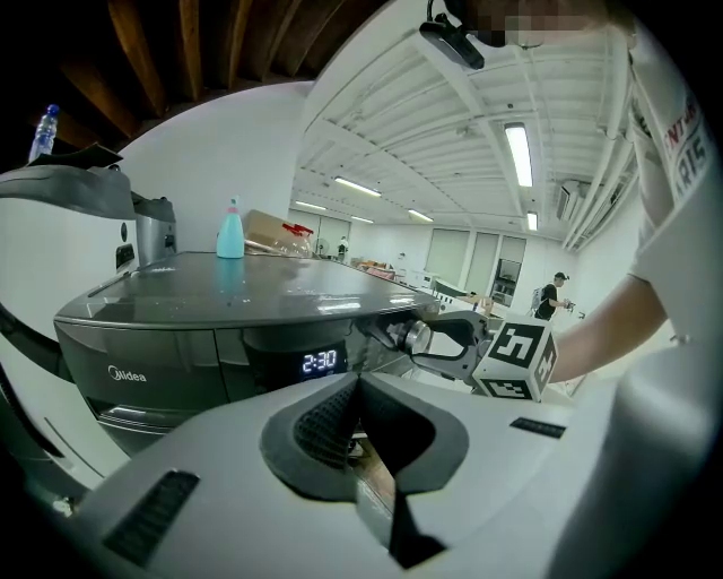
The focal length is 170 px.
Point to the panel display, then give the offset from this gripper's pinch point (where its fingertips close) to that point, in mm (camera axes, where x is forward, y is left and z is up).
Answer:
[320, 363], offset (71, 50, -29)

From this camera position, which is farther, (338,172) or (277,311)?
(338,172)

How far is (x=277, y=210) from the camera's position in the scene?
1517 millimetres

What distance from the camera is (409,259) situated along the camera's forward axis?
5069 millimetres

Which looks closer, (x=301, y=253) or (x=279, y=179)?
(x=301, y=253)

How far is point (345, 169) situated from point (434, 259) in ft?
11.633

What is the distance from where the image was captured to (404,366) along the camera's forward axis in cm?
30.2

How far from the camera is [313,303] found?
0.202m

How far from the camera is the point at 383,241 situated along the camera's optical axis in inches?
210.52

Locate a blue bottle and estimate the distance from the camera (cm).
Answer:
(231,231), 40.8 cm

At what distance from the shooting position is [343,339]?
0.194 m

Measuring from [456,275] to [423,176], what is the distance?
9.926 feet

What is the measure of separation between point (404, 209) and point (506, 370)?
5.318 metres

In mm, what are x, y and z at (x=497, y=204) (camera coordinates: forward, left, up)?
(2880, -3054, 1883)

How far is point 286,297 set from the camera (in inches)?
8.03

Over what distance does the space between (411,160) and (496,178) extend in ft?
4.809

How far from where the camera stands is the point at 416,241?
495.5cm

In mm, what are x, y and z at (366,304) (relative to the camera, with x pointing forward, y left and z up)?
(235, -12, -20)

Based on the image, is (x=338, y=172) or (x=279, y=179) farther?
(x=338, y=172)

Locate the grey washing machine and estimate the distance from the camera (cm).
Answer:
(215, 322), 11.6 cm
